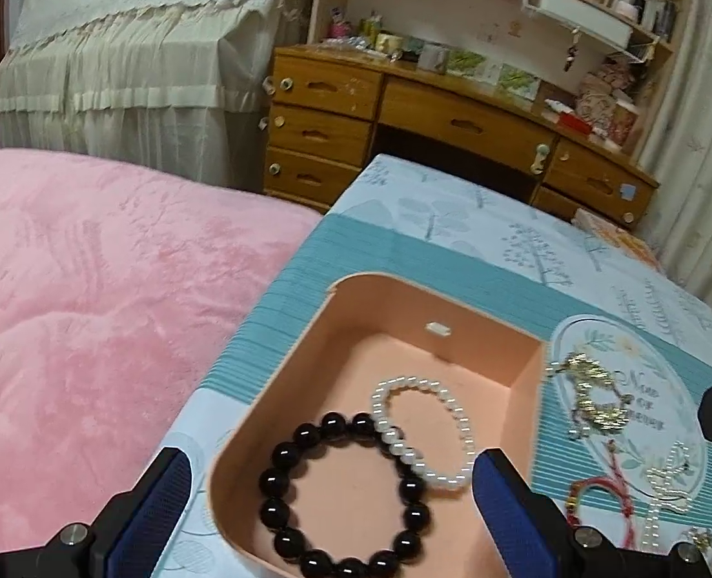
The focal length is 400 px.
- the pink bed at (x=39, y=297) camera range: 15 inches
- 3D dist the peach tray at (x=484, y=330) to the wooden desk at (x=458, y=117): 37 inches
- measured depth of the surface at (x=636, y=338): 14 inches
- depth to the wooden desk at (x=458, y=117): 40 inches
